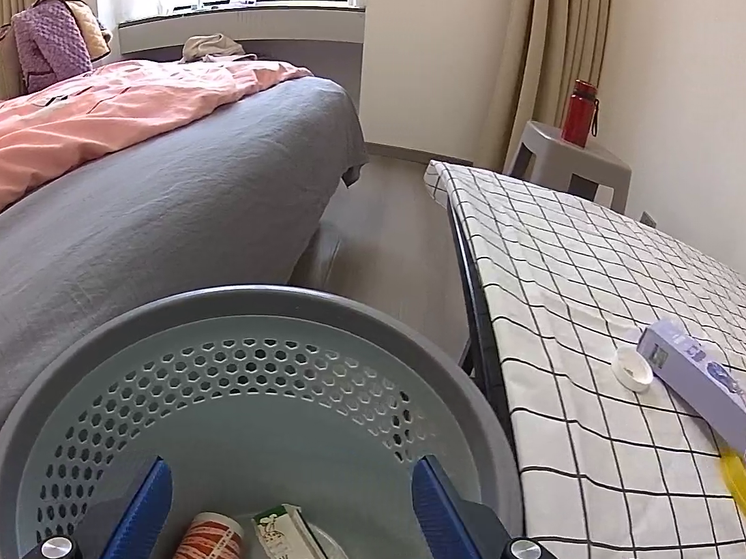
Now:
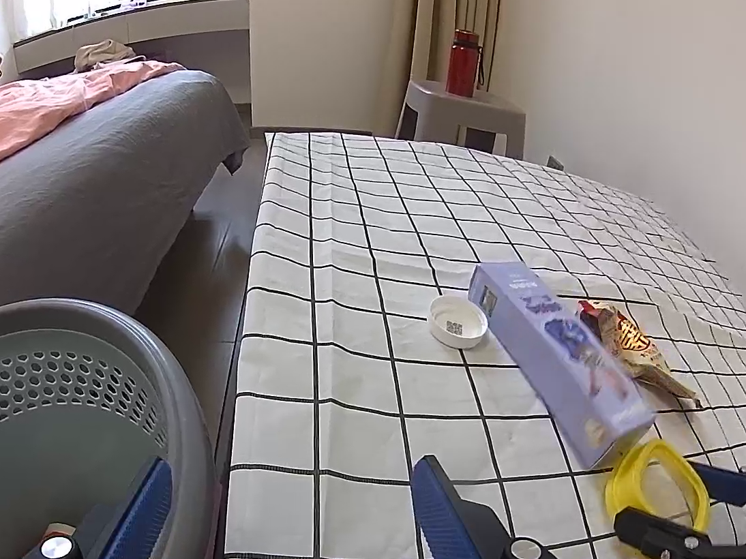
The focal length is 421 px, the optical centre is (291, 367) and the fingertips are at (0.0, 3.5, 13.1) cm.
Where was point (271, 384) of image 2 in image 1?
[536, 403]
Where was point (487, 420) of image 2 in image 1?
[657, 449]
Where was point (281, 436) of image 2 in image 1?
[552, 446]
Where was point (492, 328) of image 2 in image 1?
[661, 377]
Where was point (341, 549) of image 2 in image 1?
[596, 535]
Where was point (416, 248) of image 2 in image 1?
[590, 299]
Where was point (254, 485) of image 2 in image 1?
[544, 483]
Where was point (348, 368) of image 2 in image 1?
[576, 397]
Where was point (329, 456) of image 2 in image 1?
[583, 464]
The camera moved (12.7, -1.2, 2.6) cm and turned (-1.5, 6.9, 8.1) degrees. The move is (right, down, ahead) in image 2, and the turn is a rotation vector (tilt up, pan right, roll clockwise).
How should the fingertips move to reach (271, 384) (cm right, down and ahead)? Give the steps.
In image 1: (536, 403)
Lens distortion: too large to triangulate
Depth ≈ 20.5 cm
Right of the camera = (x - centre x) * depth / focal length = (271 - 291) * 20.5 / 421 = -1.0 cm
Down from the camera = (y - centre y) * depth / focal length = (384 - 367) * 20.5 / 421 = 0.8 cm
Offset = (right, down, depth) - fingertips = (-1.0, 0.8, 20.5) - (0.0, 3.5, 13.1) = (-1.0, -2.7, 7.4) cm
Would closing now pinch that exact spot? no
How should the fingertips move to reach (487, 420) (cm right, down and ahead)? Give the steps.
In image 1: (657, 449)
Lens distortion: too large to triangulate
Depth ≈ 20.8 cm
Right of the camera ≈ 10.6 cm
Down from the camera ≈ 2.9 cm
Offset = (right, down, depth) - fingertips = (10.6, 2.9, 20.8) - (0.0, 3.5, 13.1) = (10.6, -0.6, 7.7) cm
Would closing now pinch that exact spot? no
